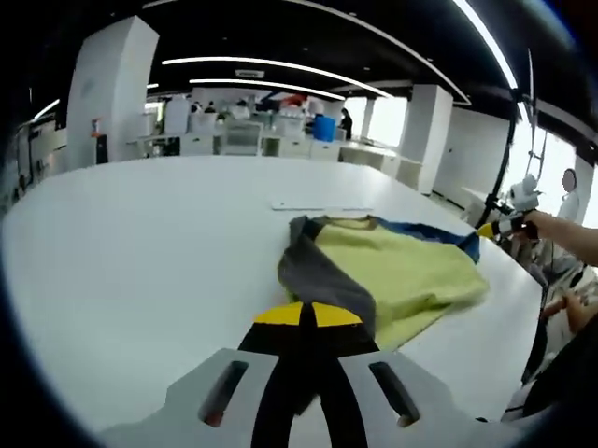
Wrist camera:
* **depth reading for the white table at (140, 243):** 10.4 inches
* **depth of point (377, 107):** 202.6 inches
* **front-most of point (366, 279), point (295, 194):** point (366, 279)
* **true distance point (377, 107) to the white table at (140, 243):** 256.5 inches
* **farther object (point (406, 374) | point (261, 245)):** point (261, 245)
